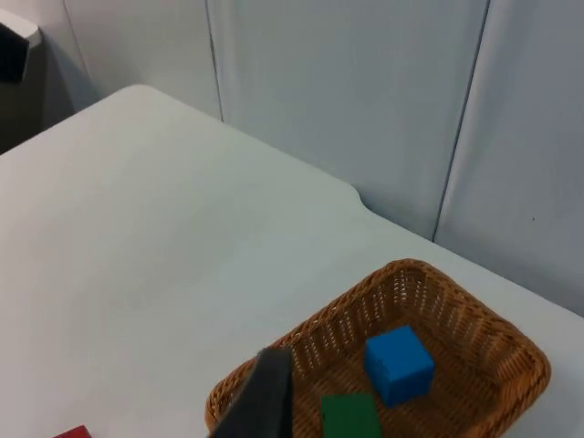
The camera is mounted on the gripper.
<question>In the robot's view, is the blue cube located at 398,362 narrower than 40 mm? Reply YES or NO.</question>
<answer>NO</answer>
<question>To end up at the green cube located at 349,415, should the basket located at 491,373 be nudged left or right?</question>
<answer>left</answer>
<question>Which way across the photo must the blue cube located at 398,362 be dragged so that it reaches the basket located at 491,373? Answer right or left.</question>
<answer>right</answer>
